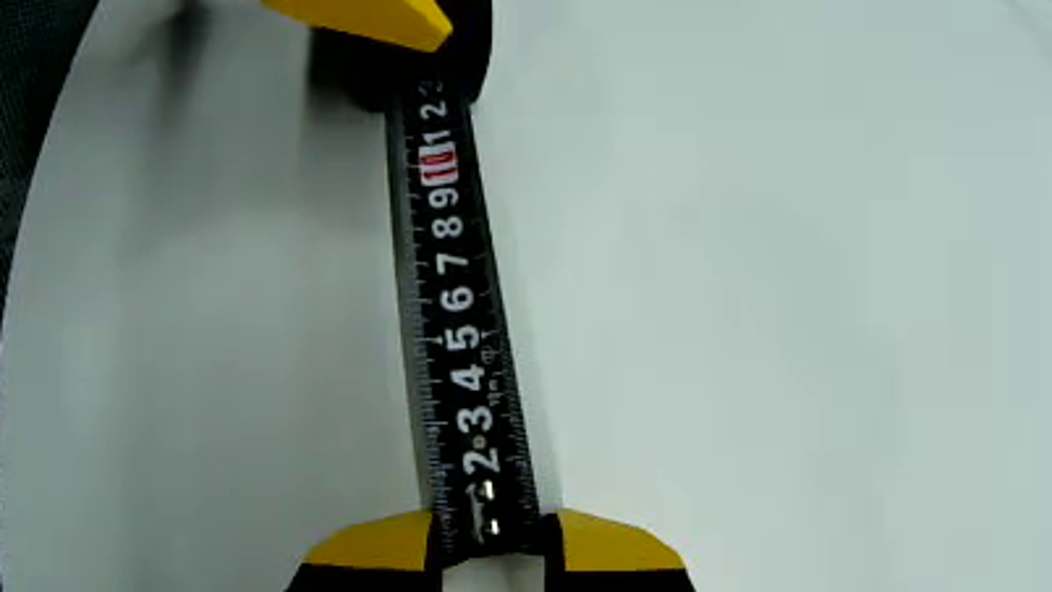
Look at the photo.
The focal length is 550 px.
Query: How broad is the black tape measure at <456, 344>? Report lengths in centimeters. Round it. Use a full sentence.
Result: For the black tape measure at <456, 344>, the width is 2 cm.
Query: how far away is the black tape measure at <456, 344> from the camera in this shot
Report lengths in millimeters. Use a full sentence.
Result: From the viewpoint of this photo, the black tape measure at <456, 344> is 119 mm away.
